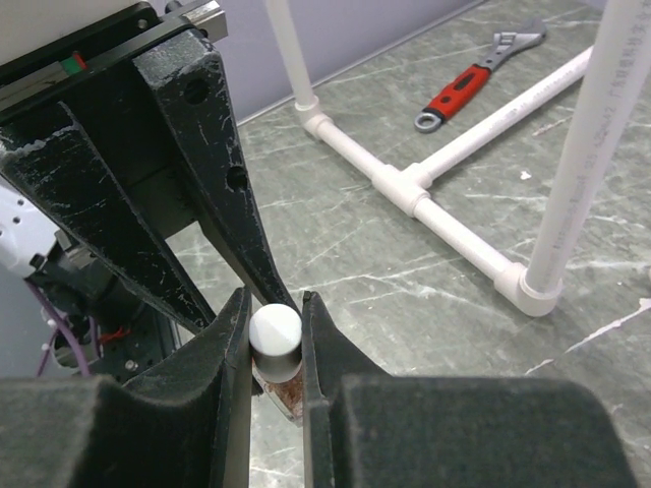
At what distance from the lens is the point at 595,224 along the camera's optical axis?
46.0cm

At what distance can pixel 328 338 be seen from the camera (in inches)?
3.92

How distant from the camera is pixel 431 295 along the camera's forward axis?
45.6 centimetres

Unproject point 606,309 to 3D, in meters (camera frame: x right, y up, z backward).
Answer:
(0.252, -0.059, -0.410)

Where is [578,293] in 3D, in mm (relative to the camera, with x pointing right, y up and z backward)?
(235, -46, -424)

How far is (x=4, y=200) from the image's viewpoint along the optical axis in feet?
1.246

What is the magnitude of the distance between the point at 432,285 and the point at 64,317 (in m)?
0.394

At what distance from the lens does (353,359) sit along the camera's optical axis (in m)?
0.087

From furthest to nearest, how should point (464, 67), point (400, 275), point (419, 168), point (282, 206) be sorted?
point (464, 67) > point (282, 206) > point (419, 168) > point (400, 275)

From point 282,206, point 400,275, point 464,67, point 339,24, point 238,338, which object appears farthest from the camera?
point 339,24

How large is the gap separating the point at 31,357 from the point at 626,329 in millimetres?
642

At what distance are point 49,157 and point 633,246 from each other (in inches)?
19.44

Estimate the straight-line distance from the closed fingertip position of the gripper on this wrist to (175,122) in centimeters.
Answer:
6.5

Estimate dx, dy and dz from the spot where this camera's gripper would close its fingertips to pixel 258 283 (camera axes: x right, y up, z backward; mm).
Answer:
(-9, 4, -9)

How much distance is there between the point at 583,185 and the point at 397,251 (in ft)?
0.781

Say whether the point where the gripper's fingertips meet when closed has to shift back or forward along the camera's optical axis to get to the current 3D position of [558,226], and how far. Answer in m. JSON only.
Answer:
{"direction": "forward", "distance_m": 0.161}

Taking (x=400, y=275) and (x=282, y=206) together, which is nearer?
(x=400, y=275)

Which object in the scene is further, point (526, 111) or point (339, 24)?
point (339, 24)

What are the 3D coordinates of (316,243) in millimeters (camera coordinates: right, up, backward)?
(-11, 1, -527)

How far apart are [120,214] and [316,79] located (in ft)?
2.265

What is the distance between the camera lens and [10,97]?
10.5 centimetres

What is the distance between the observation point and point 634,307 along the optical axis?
1.334ft

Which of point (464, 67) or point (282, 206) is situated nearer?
point (282, 206)

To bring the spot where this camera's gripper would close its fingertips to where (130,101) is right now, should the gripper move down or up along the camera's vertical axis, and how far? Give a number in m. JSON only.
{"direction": "up", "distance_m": 0.058}

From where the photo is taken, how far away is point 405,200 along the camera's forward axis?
0.498m

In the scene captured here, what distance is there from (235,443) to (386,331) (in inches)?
14.57

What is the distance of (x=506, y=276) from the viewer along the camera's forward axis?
1.372ft
